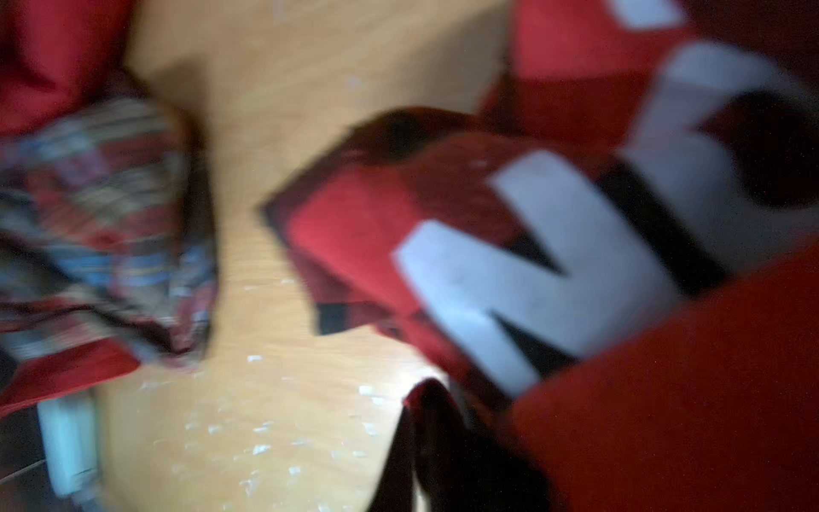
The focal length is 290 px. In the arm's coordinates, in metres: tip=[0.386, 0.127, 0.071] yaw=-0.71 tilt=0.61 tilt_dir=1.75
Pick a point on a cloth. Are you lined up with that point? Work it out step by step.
Cloth: pixel (109, 260)
Going straight down, the gripper lands at: (461, 349)
Error right in the image ≈ -0.239 m
Error up in the image ≈ 0.033 m
Image right, in the arm's axes = (cos(yaw), sin(yaw)) = (cos(-0.71), sin(-0.71)) = (0.758, -0.652)
Image up, in the arm's axes = (-sin(yaw), cos(yaw)) = (0.652, 0.758)
Move = error right · image right + error up · image up = -0.239 · (0.758, -0.652) + 0.033 · (0.652, 0.758) = (-0.160, 0.181) m
Goal = tip + move = (0.386, 0.127) + (-0.160, 0.181) = (0.226, 0.308) m
Distance to move = √((-0.160)² + 0.181²) = 0.242 m
Lined up (within 0.02 m)? 0.242 ≥ 0.02, so no
